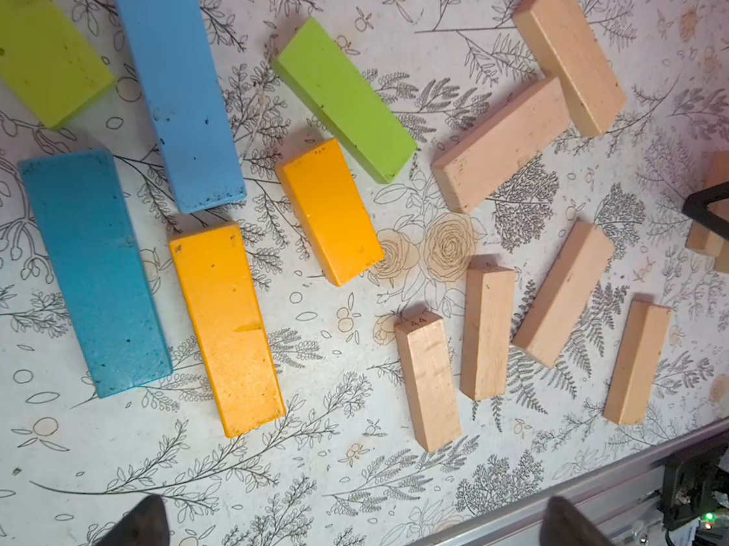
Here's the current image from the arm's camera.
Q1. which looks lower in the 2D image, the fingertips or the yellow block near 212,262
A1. the fingertips

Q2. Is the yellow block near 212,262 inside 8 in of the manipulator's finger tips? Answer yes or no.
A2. yes

